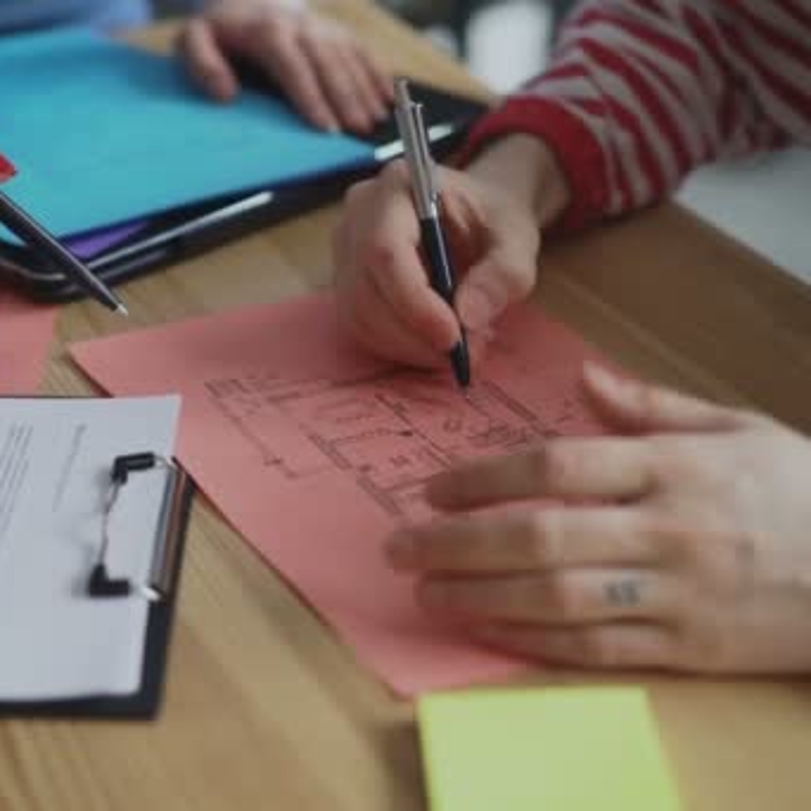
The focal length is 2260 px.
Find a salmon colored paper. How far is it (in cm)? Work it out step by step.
Location: (342, 454)
Endpoints: (77, 345), (522, 667)
Span in the image = √((522 - 77)² + (667 - 345)²) = 549 px
True span ≈ 22.7 cm
Distance from the camera = focal length × true span / span in the image = 2260 × 22.7 / 549 = 93.4 cm
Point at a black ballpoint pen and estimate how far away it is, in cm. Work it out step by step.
Location: (430, 214)
Endpoints: (401, 79), (465, 387)
Span in the image = √((465 - 401)² + (387 - 79)²) = 315 px
True span ≈ 13.5 cm
Distance from the camera = focal length × true span / span in the image = 2260 × 13.5 / 315 = 96.9 cm
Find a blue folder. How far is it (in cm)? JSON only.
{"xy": [117, 129], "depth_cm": 114.2}
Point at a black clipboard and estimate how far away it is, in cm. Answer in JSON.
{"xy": [212, 212], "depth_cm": 107.5}
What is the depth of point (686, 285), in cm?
103.9
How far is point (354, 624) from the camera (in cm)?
82.9
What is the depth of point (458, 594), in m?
0.815
